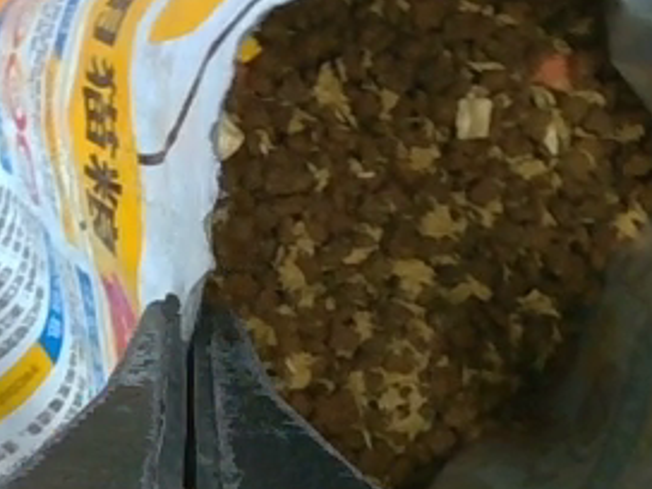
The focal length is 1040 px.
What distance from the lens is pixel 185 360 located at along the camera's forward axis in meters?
0.122

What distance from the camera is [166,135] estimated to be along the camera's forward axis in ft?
0.455

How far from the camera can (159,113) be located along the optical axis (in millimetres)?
140

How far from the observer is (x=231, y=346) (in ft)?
0.409
